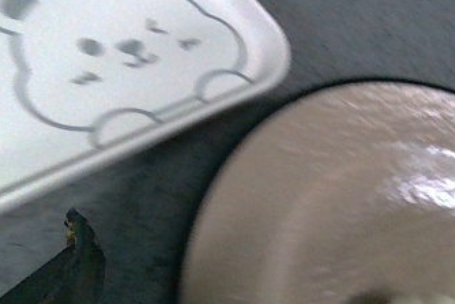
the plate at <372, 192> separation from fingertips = 12.5 cm
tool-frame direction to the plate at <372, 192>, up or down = down
